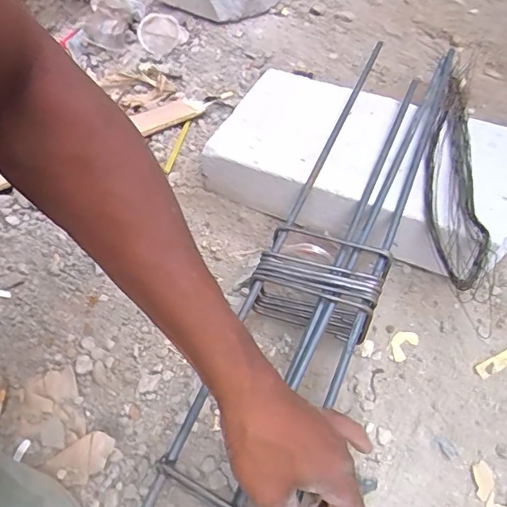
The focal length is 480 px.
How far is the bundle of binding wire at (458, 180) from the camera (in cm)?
55.2
